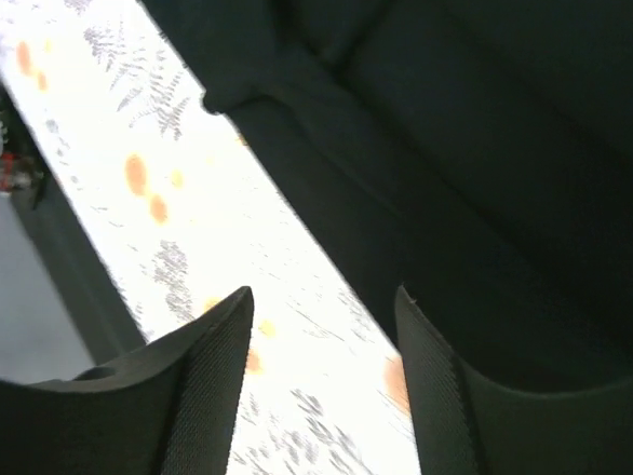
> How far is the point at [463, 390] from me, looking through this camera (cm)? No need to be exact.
8
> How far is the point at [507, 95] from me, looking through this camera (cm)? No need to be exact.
19
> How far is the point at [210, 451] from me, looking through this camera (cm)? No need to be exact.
10
